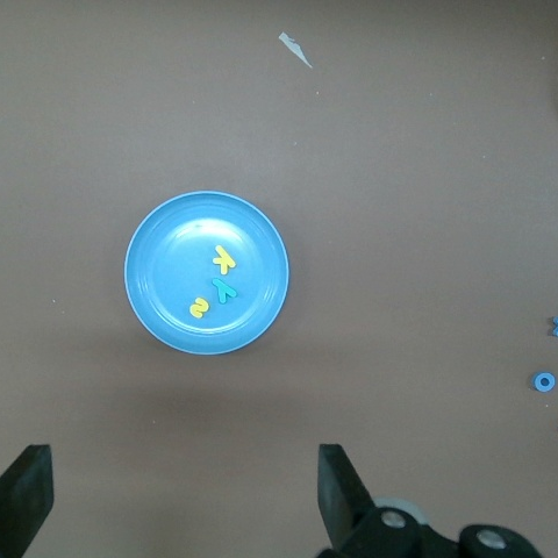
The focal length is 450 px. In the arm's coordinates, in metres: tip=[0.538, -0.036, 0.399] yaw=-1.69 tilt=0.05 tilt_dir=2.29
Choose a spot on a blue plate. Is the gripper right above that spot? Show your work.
Blue plate: pixel (207, 264)
Where the gripper would land: (218, 293)
Gap right in the picture ~ -0.013 m
Gap up in the picture ~ 0.036 m
Picture right, in the arm's axes = (cos(yaw), sin(yaw)) = (cos(-1.69), sin(-1.69)) = (-0.119, -0.993)
Picture up, in the arm's axes = (-sin(yaw), cos(yaw)) = (0.993, -0.119)
Move = gap right * picture right + gap up * picture up = -0.013 * (-0.119, -0.993) + 0.036 * (0.993, -0.119) = (0.037, 0.009) m
New position = tip + move = (0.538, -0.036) + (0.037, 0.009) = (0.575, -0.027) m
Distance to move = sqrt(0.037**2 + 0.009**2) = 0.038 m
Lined up (within 0.02 m)? 0.038 >= 0.02, so no
